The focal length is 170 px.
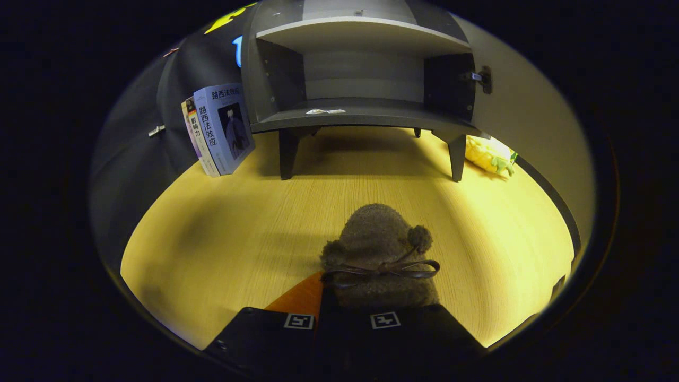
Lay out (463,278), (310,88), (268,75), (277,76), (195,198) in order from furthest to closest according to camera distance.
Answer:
(310,88), (195,198), (277,76), (268,75), (463,278)

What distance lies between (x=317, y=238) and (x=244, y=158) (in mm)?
335

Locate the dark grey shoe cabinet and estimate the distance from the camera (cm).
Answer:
[371, 114], 19.4 cm

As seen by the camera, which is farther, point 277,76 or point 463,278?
point 277,76

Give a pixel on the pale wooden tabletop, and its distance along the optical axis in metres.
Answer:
(238,228), 0.206 metres

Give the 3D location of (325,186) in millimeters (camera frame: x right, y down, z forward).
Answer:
(-29, -21, 270)

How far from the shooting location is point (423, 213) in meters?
0.213

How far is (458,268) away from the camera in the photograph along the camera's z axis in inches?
5.66

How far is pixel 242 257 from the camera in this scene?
16.9 cm

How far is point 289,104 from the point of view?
12.19 inches

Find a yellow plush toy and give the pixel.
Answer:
(490, 155)

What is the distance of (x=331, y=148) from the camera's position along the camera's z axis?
375 mm

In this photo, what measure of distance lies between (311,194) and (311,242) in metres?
0.092

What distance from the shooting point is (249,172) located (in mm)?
326

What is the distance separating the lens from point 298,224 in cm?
21.1

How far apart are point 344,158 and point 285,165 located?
116mm

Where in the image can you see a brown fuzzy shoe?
[378,241]

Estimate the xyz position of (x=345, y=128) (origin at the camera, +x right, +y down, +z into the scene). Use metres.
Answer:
(0.002, -0.238, 0.483)

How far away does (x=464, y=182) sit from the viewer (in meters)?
0.265

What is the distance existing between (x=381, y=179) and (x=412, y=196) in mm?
62

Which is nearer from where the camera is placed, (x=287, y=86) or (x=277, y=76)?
(x=277, y=76)
